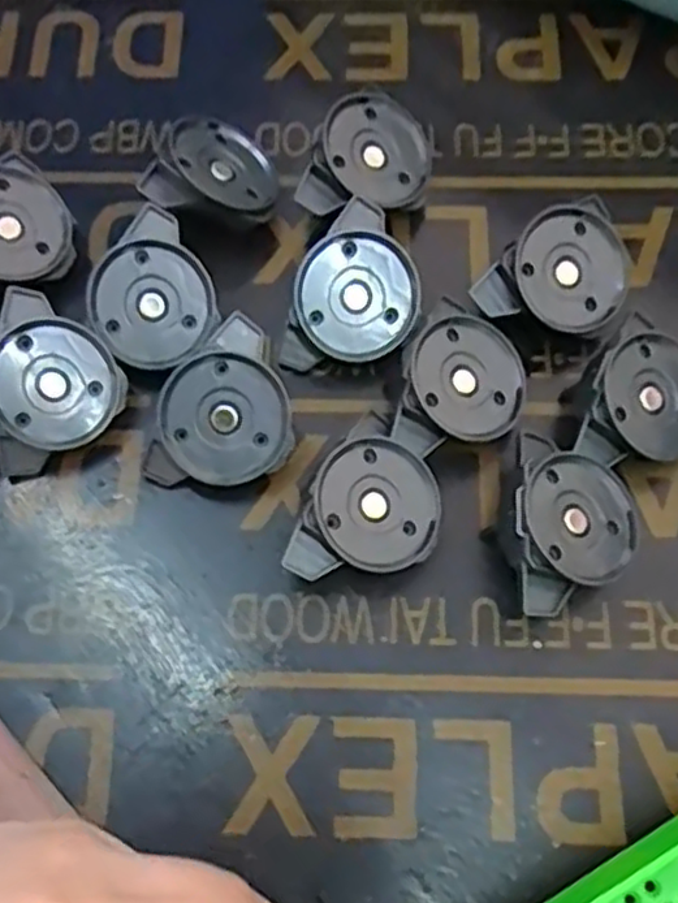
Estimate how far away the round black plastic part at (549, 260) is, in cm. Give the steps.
Edges: (471, 287), (630, 286)
Actual size ≈ 5.6 cm
Apparent size = √((630 − 471)² + (287 − 286)²) = 159 px
Focal length ≈ 820 px
Depth = focal length × actual size ÷ apparent size = 820 × 5.6 ÷ 159 = 28.9 cm
